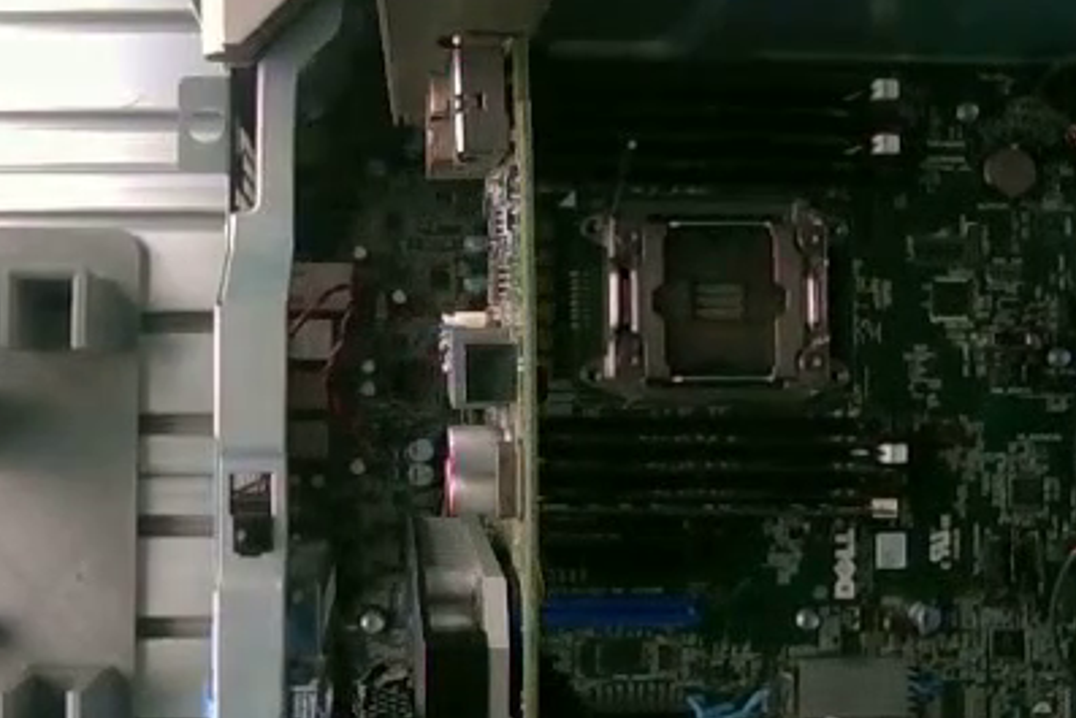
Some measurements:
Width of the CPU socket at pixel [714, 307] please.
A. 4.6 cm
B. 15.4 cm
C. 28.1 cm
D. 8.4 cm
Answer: D
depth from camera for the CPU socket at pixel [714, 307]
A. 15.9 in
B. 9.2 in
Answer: A
